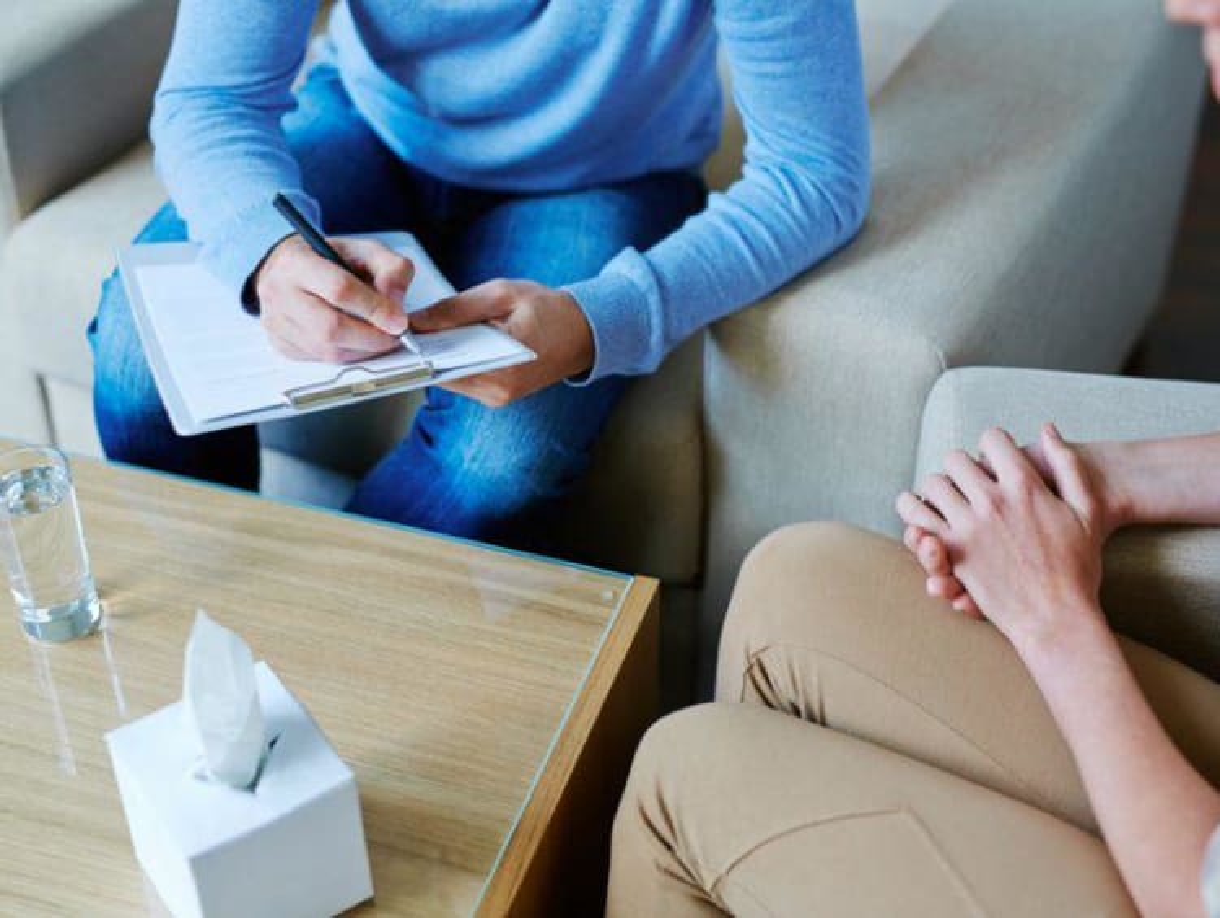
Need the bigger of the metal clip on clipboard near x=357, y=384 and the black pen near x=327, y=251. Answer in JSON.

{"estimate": "black pen"}

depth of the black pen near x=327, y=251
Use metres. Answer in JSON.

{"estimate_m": 1.5}

